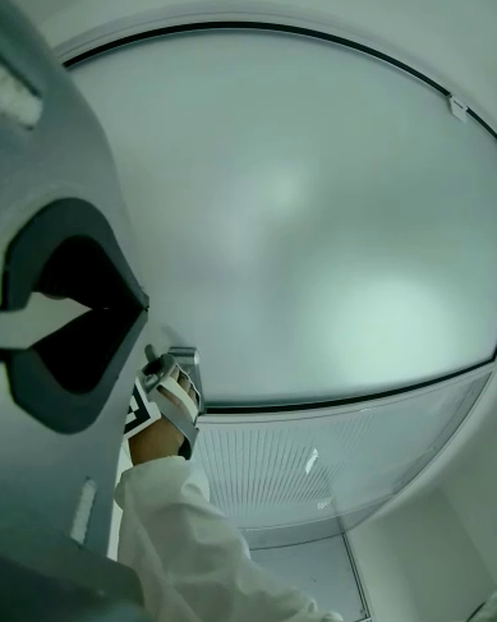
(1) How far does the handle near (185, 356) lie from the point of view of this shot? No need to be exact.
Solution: Approx. 15 in
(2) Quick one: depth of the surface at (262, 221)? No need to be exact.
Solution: Approx. 12 in
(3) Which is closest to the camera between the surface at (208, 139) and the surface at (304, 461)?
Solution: The surface at (208, 139)
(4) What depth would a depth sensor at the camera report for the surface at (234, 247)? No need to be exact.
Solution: Approx. 13 in
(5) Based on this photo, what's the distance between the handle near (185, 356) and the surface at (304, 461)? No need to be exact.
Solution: Approx. 23 in
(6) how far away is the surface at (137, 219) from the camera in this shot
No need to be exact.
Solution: Approx. 11 in
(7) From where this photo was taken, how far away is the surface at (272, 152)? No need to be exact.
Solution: Approx. 11 in
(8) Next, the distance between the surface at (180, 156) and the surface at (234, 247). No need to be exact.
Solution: Approx. 7 in
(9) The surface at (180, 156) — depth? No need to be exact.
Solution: Approx. 10 in
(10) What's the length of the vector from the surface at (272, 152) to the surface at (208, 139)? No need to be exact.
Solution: Approx. 4 in
